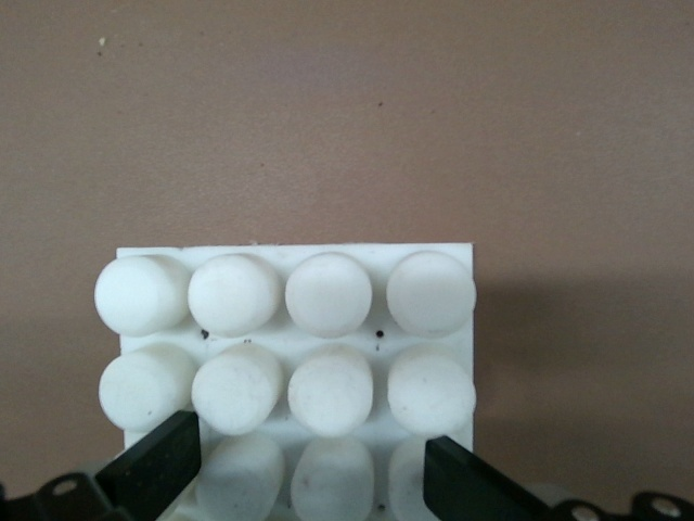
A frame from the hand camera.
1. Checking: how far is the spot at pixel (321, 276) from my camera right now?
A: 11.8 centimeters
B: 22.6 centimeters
A
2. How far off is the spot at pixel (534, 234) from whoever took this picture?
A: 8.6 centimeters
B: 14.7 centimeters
B
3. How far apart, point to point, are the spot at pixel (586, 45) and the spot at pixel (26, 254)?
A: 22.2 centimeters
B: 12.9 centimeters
A
